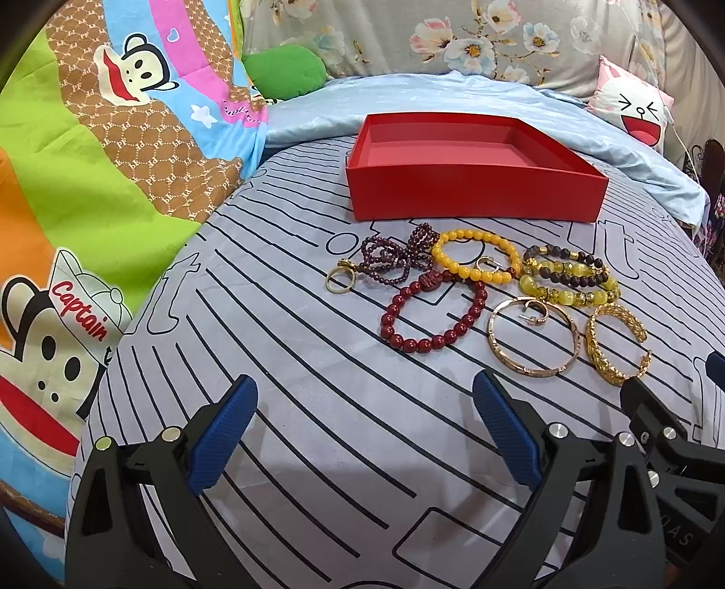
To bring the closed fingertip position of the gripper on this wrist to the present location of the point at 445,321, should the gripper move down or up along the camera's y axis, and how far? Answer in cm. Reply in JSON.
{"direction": "up", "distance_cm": 1.9}

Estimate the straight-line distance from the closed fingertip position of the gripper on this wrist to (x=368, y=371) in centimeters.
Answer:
1.1

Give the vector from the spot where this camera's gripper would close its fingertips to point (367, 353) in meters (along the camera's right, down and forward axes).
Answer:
(0.003, -0.003, 0.017)

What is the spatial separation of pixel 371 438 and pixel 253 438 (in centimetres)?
5.9

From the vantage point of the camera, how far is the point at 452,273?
0.568ft

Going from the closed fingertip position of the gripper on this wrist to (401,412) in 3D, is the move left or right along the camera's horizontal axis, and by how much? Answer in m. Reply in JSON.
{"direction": "right", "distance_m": 0.018}

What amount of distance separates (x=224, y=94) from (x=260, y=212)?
0.440m

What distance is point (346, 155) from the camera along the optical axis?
1.196ft

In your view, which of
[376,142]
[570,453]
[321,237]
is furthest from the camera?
[376,142]

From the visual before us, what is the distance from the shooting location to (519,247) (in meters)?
0.188

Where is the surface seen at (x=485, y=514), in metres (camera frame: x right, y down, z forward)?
(0.052, 0.093, 0.081)

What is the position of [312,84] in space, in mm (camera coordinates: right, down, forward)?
(-189, -793, 820)

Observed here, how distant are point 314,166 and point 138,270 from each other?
0.259 m

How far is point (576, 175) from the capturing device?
167 mm

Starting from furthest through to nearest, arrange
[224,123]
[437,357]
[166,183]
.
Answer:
[224,123] > [166,183] > [437,357]

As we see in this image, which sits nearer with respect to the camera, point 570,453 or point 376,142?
point 570,453

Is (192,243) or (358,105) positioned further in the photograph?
(358,105)

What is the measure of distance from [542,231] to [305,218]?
21.4 centimetres

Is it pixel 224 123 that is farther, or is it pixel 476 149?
pixel 224 123

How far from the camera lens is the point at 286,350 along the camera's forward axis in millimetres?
154

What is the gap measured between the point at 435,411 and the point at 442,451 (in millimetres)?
21

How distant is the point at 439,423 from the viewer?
11.6 cm

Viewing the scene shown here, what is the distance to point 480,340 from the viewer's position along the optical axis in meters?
0.143

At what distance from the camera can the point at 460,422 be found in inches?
4.51

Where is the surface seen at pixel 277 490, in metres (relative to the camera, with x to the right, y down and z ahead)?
(-0.039, 0.090, 0.100)

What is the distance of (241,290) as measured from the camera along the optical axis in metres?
0.192

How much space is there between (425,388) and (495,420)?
0.149 ft
